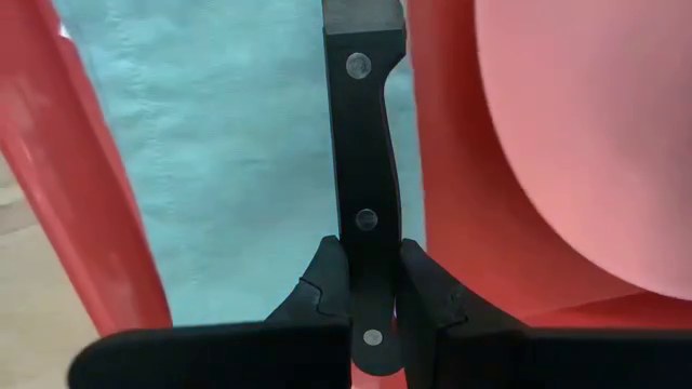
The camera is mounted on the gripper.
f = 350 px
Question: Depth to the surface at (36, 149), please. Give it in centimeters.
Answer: 12.7 centimeters

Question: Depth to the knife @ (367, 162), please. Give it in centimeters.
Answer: 9.5 centimeters

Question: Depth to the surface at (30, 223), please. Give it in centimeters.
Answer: 15.6 centimeters

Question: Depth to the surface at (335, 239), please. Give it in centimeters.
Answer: 10.3 centimeters

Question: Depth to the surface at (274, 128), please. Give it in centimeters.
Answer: 13.7 centimeters

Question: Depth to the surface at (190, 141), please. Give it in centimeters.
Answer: 13.7 centimeters

